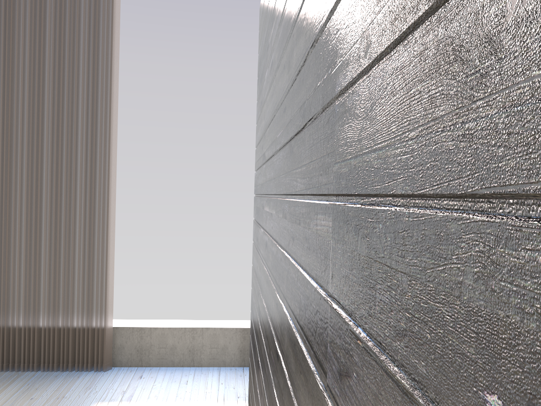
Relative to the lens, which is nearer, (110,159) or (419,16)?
(419,16)

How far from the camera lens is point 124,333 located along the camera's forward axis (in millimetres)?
3068

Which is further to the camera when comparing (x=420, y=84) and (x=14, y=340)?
(x=14, y=340)

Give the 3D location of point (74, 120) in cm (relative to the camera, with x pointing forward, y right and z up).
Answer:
(294, -121, 51)

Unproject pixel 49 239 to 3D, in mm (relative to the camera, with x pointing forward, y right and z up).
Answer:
(2939, -1369, -224)

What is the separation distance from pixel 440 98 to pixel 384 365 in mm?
221

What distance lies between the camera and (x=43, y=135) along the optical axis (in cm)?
294

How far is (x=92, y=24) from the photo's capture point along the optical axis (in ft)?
9.65

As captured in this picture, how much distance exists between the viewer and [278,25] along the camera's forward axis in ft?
4.71

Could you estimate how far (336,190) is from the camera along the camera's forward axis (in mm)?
586

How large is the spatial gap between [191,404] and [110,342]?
775 mm

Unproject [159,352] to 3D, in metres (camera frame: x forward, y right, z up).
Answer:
(3.09, -0.72, -0.97)

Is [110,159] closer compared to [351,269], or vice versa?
[351,269]

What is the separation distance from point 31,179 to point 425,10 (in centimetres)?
305

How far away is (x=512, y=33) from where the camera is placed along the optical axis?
0.74 ft

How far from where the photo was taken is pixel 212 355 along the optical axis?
3.12 metres

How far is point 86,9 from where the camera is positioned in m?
2.95

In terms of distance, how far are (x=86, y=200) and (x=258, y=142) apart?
4.27 feet

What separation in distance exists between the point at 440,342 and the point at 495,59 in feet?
0.54

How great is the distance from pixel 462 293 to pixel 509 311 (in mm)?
44

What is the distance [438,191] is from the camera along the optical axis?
0.30 metres

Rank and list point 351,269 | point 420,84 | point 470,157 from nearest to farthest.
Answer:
point 470,157
point 420,84
point 351,269

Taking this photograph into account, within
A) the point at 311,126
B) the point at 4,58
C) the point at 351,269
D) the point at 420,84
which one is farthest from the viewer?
the point at 4,58
